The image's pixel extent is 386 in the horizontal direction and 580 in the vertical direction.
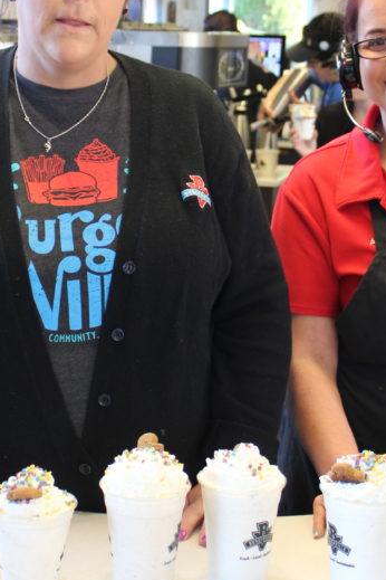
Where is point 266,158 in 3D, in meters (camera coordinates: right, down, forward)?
(0.36, -0.65, 5.53)

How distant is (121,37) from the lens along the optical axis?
382 centimetres

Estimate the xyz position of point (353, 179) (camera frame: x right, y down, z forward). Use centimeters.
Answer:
(27, -19, 188)

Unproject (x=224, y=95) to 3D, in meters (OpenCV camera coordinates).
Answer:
(0.12, -0.74, 4.23)

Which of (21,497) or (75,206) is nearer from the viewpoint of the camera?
(21,497)

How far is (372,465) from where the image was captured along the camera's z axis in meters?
1.32

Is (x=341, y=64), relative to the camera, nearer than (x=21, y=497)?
No

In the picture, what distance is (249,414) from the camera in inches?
65.6

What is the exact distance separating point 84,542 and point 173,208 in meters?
0.47

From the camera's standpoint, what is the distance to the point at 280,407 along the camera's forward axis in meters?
1.70

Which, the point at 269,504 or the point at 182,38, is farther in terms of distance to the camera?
the point at 182,38

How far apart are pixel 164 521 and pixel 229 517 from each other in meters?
0.08

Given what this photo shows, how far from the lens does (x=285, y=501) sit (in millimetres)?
2093

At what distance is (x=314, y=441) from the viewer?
69.2 inches

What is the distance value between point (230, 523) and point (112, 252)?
1.48ft

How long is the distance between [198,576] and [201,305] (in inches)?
16.0

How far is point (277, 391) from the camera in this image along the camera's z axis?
168 centimetres

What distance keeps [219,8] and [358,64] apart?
334 inches

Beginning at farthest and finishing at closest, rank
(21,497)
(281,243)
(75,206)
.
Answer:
(281,243)
(75,206)
(21,497)

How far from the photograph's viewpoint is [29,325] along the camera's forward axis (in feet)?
5.06

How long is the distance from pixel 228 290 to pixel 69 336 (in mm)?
251

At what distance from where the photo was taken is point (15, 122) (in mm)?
1650

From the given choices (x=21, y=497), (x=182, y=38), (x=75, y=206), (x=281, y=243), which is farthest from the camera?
(x=182, y=38)
